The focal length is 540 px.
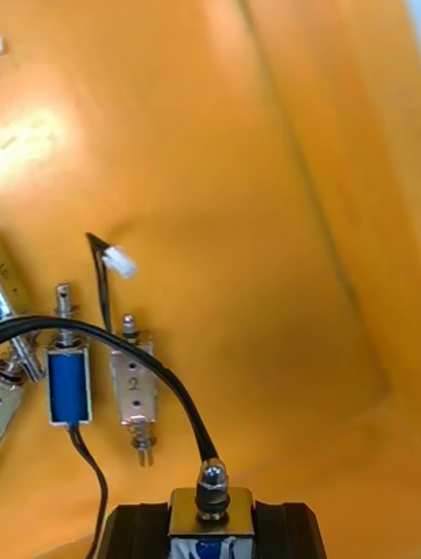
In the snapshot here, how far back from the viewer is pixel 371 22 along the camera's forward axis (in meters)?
0.119

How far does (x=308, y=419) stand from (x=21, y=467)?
0.379ft

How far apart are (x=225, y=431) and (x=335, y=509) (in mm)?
52

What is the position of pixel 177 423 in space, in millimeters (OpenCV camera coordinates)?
(-13, 57, 213)

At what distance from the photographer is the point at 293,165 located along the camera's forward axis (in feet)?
0.627

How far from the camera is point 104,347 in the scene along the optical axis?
199 millimetres

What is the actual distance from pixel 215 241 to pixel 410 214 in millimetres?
79

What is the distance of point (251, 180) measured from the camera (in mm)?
191

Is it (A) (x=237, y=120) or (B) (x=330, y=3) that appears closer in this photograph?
(B) (x=330, y=3)

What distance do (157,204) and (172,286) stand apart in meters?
0.031

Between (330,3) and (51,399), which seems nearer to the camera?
(330,3)

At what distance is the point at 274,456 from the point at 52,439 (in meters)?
0.089

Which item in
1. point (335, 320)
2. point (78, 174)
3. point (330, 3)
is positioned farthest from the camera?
point (335, 320)

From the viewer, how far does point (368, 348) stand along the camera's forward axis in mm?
213

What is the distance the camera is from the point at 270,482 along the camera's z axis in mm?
210

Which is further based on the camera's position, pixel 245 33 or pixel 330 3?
pixel 245 33

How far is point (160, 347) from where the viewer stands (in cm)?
20.4

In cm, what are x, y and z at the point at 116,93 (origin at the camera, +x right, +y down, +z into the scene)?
(-3.1, -6.3, 17.8)

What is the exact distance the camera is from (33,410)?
0.204 meters

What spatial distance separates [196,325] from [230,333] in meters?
0.014

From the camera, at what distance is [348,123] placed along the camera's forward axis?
142 mm

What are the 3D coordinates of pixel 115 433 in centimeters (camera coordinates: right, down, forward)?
(-3.7, 6.0, 21.1)

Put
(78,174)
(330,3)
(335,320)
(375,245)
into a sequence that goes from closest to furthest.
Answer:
(330,3) < (375,245) < (78,174) < (335,320)
